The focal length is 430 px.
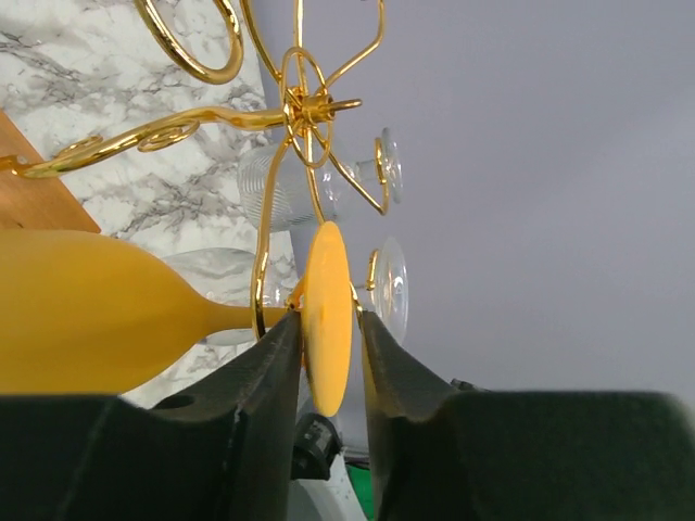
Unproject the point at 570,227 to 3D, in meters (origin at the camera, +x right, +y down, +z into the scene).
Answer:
(0.359, -0.063, 0.691)

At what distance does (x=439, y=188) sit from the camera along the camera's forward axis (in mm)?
749

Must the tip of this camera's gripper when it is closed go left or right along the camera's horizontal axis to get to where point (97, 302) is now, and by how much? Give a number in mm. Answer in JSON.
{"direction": "left", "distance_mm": 102}

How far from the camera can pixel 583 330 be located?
0.736 metres

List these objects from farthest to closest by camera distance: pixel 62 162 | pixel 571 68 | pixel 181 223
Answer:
pixel 571 68
pixel 181 223
pixel 62 162

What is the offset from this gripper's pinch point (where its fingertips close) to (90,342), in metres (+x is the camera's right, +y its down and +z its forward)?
(-0.104, 0.014, 0.031)

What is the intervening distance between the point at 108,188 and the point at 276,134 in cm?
39.7

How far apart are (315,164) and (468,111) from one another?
562 mm

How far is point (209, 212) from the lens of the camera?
61.5cm

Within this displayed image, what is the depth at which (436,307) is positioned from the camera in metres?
0.823

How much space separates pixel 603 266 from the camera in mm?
692

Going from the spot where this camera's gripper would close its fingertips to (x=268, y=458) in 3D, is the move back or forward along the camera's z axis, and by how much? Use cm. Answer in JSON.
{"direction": "back", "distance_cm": 6.2}

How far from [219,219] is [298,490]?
423 millimetres

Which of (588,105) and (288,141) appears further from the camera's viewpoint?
(588,105)

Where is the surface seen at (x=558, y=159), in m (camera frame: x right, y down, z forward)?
(0.328, -0.169, 0.667)

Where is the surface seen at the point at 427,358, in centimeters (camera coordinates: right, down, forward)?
(15.5, 18.9, 86.4)

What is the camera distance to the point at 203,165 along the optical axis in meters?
0.610

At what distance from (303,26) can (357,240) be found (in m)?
0.402

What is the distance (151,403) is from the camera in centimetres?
50.5

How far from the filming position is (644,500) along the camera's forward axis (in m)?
0.029

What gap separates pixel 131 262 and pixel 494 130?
63.4cm

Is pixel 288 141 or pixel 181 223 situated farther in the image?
pixel 181 223

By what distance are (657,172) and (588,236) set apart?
0.130m

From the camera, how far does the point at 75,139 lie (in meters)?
0.431

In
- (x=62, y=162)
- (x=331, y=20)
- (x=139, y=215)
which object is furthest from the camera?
(x=331, y=20)

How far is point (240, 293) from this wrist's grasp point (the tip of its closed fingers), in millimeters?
148

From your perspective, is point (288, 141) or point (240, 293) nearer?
point (288, 141)
